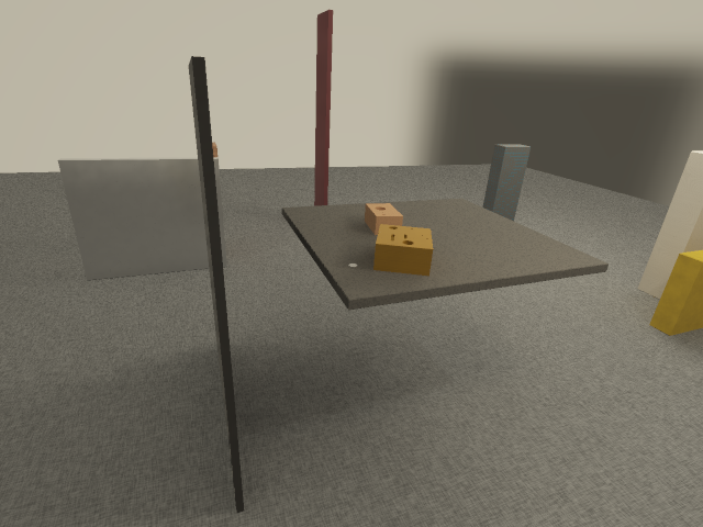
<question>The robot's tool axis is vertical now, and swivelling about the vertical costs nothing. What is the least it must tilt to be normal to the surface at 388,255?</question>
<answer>90°.</answer>
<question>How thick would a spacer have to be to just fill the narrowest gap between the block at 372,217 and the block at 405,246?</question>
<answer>115 mm.</answer>
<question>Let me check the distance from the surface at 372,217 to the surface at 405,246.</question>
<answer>345 mm.</answer>
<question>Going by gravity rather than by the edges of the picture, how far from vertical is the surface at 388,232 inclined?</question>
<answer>86°.</answer>
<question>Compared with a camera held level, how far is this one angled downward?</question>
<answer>24°.</answer>
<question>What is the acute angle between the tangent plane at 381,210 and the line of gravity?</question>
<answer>89°.</answer>
